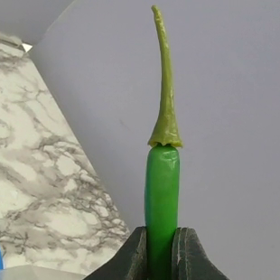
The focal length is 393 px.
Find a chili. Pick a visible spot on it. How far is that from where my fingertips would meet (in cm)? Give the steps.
Where the fingertips would meet: at (162, 236), depth: about 14.9 cm
Chili: at (162, 173), depth: about 13.9 cm
Forward = object depth - fingertip depth = 13.9 - 14.9 = -1.0 cm
Right of the fingertips: about 0.1 cm
Down from the fingertips: about -2.3 cm
Straight-line distance = sqrt(forward^2 + right^2 + down^2) = sqrt((-1.0)^2 + 0.1^2 + (-2.3)^2) = 2.5 cm
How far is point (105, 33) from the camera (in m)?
0.757
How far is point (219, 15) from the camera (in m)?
0.671
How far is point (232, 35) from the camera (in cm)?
66.4
